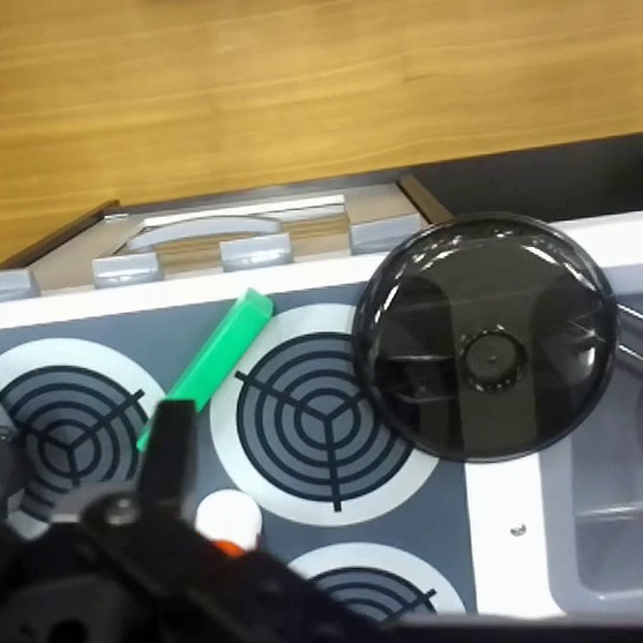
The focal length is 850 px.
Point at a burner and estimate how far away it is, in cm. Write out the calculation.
Location: (322, 464)
Endpoints: (227, 470), (364, 396)
Apparent span = √((364 − 227)² + (470 − 396)²) = 156 px
Real span ≈ 8.1 cm
Distance = focal length × real span / apparent span = 850 × 8.1 / 156 = 44.1 cm
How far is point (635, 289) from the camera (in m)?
0.395
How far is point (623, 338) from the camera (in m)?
0.462
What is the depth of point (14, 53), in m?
0.908
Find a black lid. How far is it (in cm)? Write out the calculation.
Location: (486, 311)
Endpoints: (355, 344), (617, 330)
Apparent span = √((617 − 355)² + (344 − 330)²) = 262 px
Real span ≈ 11.9 cm
Distance = focal length × real span / apparent span = 850 × 11.9 / 262 = 38.6 cm
